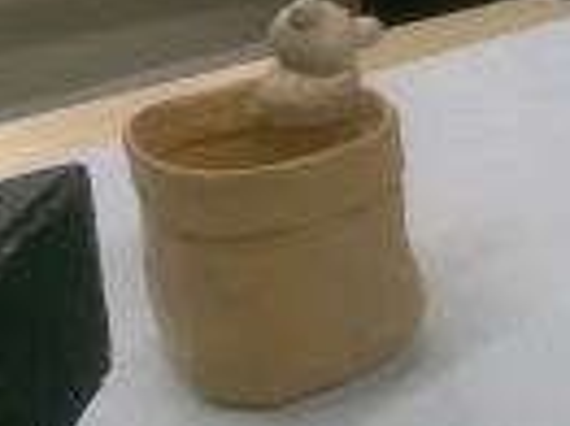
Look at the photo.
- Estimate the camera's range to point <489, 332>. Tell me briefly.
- That's 30 centimeters.
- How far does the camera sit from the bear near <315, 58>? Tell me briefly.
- The bear near <315, 58> sits about 28 centimeters away.
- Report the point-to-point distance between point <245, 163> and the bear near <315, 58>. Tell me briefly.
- Roughly 4 centimeters in a straight line.
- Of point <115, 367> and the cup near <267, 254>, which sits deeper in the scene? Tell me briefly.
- The more distant is point <115, 367>.
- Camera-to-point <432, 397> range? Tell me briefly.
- I'd estimate 28 centimeters.
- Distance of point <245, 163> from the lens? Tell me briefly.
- It's roughly 30 centimeters from the lens.
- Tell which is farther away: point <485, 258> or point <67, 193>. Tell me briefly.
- Point <485, 258> sits farther back.
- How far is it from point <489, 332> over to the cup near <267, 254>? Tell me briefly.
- Around 9 centimeters.
